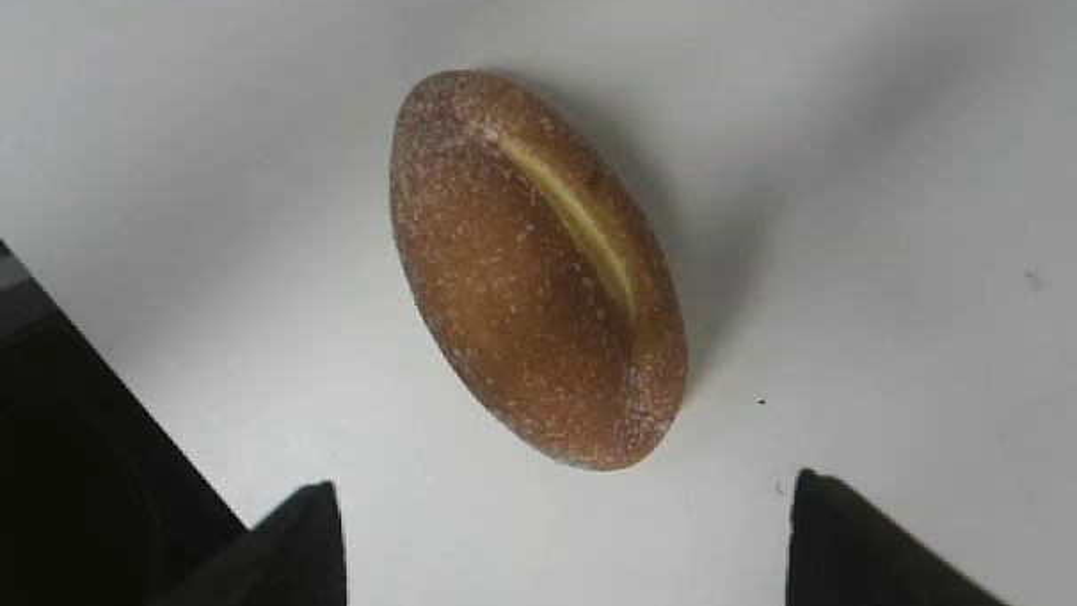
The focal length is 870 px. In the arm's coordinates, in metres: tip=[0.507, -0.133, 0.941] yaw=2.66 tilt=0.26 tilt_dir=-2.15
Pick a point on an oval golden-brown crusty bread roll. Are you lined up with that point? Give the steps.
Oval golden-brown crusty bread roll: pixel (530, 256)
Where the gripper would land: (547, 394)
Offset right in the picture ~ -0.004 m
Offset up in the picture ~ 0.034 m
Picture right, in the arm's axes = (cos(yaw), sin(yaw)) = (cos(2.66), sin(2.66)) = (-0.886, 0.463)
Picture up, in the arm's axes = (-sin(yaw), cos(yaw)) = (-0.463, -0.886)
Move = offset right * picture right + offset up * picture up = -0.004 * (-0.886, 0.463) + 0.034 * (-0.463, -0.886) = (-0.012, -0.032) m
New position = tip + move = (0.507, -0.133) + (-0.012, -0.032) = (0.495, -0.165) m
Distance to move = sqrt((-0.012)**2 + (-0.032)**2) = 0.034 m
Lined up (within 0.02 m)? 0.034 >= 0.02, so no
